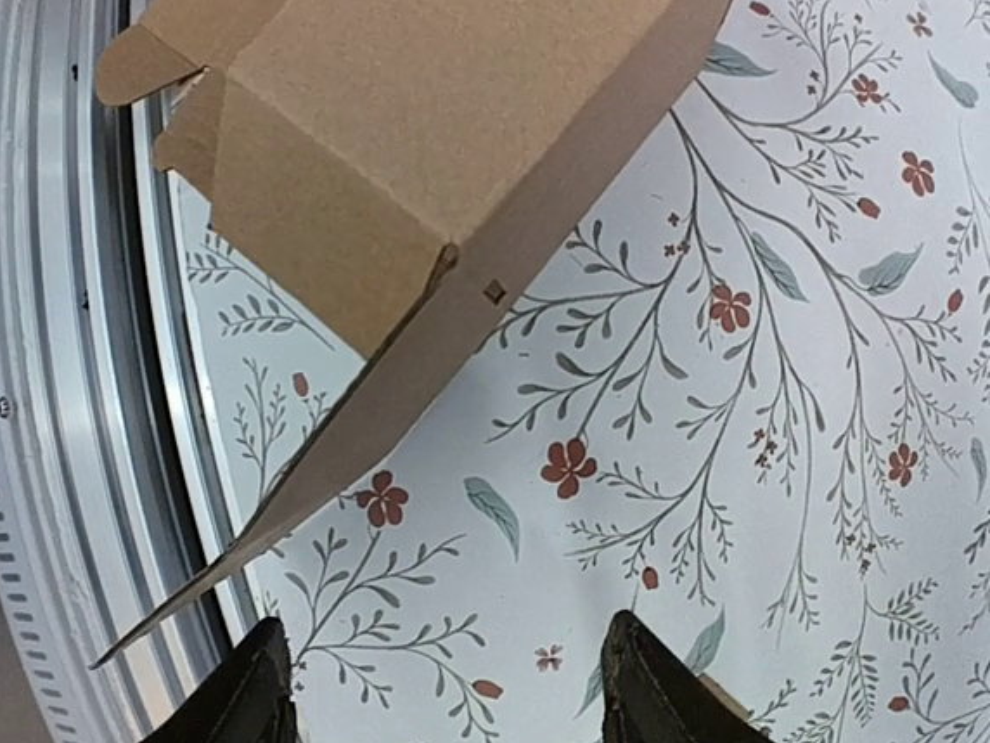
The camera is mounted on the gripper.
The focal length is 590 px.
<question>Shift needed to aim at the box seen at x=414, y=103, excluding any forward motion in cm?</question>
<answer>Move 0.5 cm left and 8.4 cm up.</answer>
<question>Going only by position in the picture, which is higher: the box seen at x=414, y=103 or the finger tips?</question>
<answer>In the picture, the box seen at x=414, y=103 appears higher than the finger tips.</answer>
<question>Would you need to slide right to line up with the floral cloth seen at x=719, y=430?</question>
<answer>Yes</answer>
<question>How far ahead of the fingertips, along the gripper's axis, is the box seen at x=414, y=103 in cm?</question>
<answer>About 3.8 cm along the axis.</answer>
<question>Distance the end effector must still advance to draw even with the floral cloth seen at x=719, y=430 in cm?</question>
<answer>Around 8.3 cm to go.</answer>
